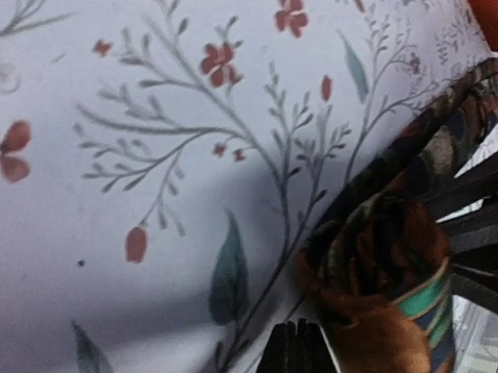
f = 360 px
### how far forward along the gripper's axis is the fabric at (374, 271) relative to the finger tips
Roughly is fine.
~1 cm

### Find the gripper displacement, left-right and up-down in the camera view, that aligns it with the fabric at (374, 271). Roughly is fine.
right by 2 cm, then up by 2 cm

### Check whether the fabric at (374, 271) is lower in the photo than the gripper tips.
no

